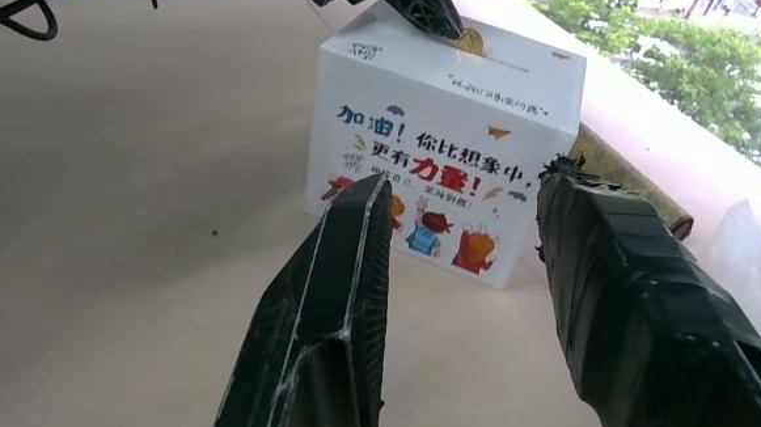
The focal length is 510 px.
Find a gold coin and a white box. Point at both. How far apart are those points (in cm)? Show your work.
Gold coin: at (469, 43), depth ≈ 36.0 cm
White box: at (461, 126), depth ≈ 31.3 cm
Gap across the image ≈ 6.1 cm
Depth gap = 36.0 − 31.3 = 4.7 cm
Distance = √(gap across the image² + depth gap²) = √(6.1² + 4.7²) = 7.7 cm
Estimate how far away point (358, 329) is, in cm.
6.3
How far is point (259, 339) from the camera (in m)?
0.059
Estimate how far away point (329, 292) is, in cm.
6.4
